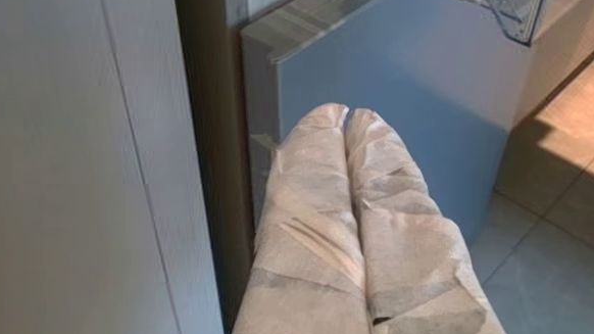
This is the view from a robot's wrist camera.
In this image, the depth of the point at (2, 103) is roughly 19 in.
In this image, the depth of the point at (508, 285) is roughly 54 in.
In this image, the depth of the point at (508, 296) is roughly 53 in.
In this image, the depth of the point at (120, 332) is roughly 29 in.
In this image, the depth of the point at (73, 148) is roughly 22 in.
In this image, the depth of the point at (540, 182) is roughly 62 in.
